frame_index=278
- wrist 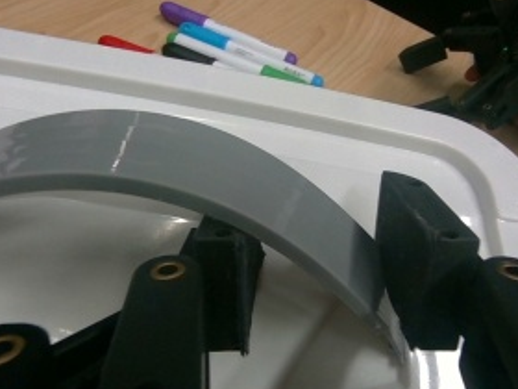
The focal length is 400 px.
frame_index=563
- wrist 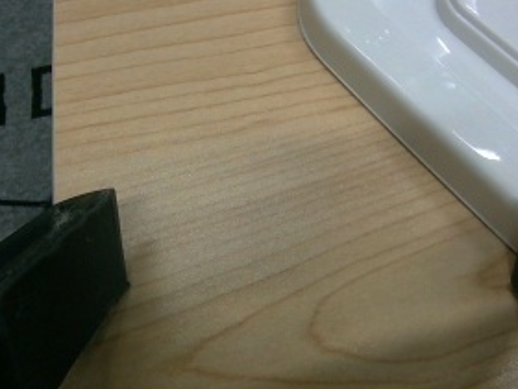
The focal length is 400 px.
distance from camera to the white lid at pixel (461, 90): 10cm
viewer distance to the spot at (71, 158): 12cm
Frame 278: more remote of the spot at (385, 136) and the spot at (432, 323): The spot at (385, 136)
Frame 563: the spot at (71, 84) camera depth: 13cm
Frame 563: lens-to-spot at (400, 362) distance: 9cm
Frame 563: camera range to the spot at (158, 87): 12cm
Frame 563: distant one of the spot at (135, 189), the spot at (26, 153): The spot at (26, 153)
